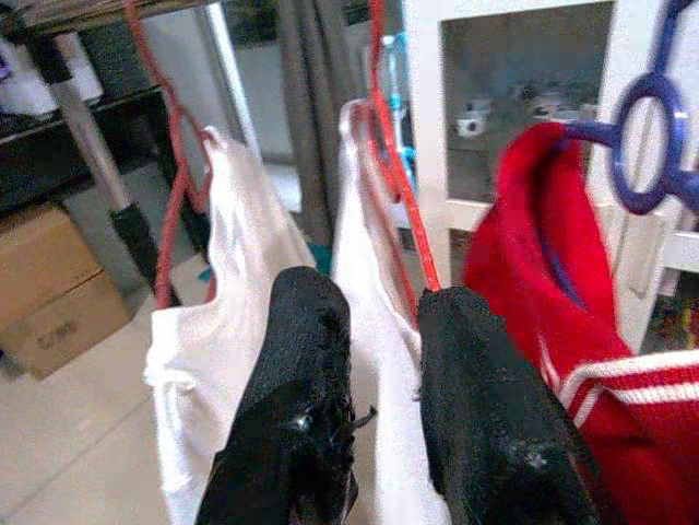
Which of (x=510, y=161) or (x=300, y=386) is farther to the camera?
(x=510, y=161)

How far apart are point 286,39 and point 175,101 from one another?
2.939ft

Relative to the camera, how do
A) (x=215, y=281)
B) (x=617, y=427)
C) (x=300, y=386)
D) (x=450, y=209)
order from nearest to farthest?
1. (x=300, y=386)
2. (x=617, y=427)
3. (x=215, y=281)
4. (x=450, y=209)

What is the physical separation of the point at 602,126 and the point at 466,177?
67.8 cm

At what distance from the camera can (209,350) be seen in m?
0.221

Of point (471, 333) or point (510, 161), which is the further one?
point (510, 161)

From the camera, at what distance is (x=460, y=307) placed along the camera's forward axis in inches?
3.21

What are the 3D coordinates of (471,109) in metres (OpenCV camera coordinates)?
(0.215, -0.254, 0.764)

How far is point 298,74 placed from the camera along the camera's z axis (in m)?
1.116

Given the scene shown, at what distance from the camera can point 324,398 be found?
0.210ft

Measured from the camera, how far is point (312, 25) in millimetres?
1050

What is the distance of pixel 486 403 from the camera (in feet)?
0.203

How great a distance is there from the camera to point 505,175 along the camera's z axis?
204mm

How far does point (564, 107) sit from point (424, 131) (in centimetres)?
23.0

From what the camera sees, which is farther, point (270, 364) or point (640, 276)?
point (640, 276)

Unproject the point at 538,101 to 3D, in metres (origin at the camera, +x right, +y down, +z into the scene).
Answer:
(0.305, -0.246, 0.698)

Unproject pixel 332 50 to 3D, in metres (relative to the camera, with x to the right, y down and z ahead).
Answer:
(-0.038, -0.496, 1.064)

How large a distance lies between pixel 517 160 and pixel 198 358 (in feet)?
0.587

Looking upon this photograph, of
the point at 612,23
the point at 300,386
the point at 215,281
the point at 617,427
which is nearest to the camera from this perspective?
the point at 300,386

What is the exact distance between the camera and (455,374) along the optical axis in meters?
0.069

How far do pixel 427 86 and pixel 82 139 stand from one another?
1.792ft

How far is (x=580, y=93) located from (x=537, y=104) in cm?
6.7

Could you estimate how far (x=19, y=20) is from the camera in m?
0.344
